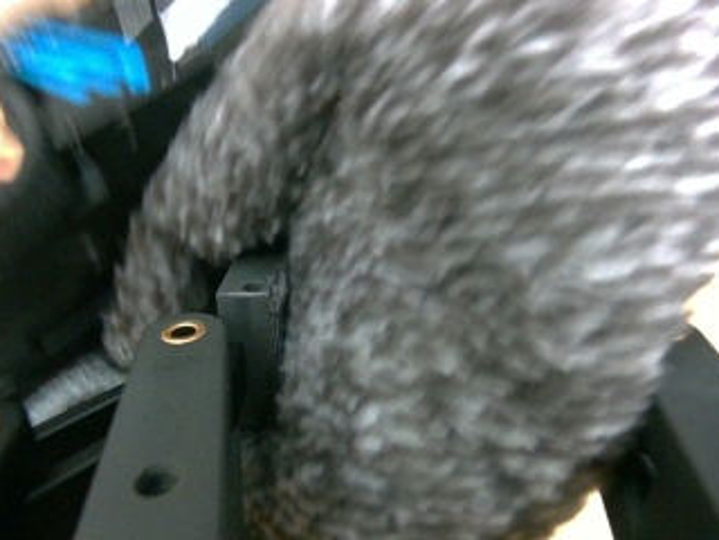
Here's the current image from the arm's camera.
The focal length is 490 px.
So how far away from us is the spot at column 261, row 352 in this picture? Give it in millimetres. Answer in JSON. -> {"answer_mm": 83}
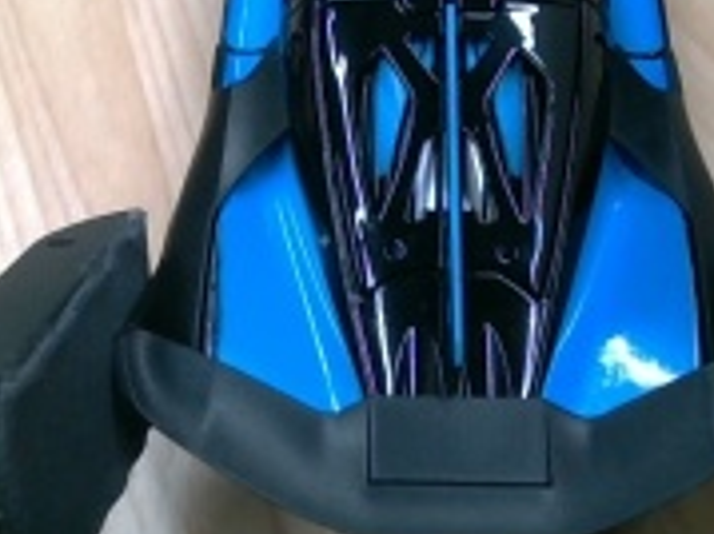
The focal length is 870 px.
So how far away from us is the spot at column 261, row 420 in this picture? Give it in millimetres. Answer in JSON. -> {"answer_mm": 77}
